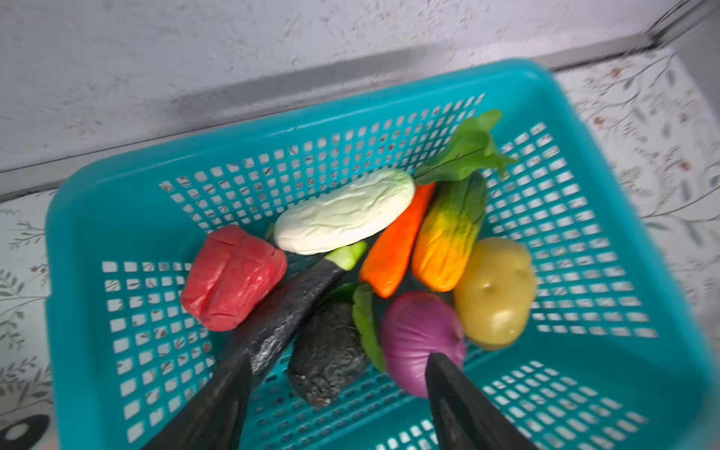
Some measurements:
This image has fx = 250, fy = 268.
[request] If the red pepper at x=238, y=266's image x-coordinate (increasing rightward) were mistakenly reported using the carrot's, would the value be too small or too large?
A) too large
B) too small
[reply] A
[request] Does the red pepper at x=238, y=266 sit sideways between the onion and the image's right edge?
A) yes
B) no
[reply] B
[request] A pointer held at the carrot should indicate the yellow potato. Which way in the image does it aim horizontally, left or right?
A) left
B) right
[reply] B
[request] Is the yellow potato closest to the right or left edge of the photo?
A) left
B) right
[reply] B
